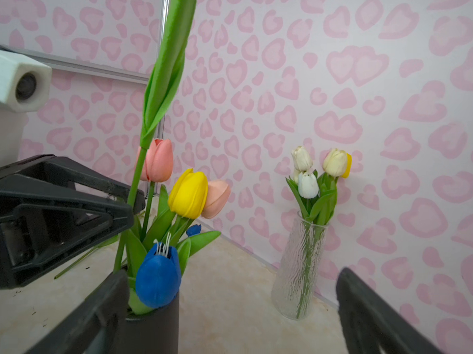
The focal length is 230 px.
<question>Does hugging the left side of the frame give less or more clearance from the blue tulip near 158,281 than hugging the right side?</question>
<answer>less</answer>
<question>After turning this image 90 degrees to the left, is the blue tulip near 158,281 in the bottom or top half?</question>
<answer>bottom</answer>
